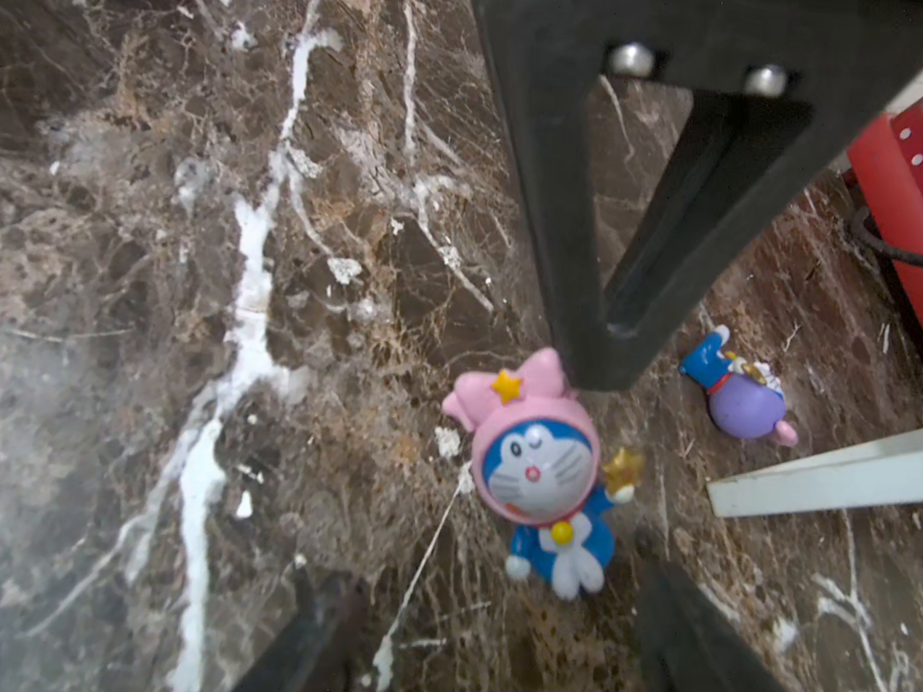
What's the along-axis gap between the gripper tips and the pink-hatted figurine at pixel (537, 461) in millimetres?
16 millimetres

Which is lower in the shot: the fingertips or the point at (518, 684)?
The point at (518, 684)

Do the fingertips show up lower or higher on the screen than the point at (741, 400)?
Lower

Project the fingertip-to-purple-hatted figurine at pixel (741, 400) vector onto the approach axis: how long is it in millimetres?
95 millimetres

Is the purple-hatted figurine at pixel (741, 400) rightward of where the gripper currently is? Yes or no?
Yes

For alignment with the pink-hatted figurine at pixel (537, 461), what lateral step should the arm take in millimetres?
6 millimetres to the right

